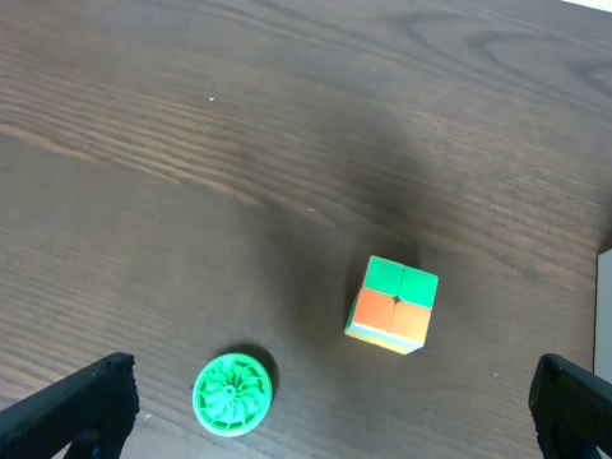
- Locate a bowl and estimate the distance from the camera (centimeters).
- Not in view.
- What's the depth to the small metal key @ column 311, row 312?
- Small metal key not found.
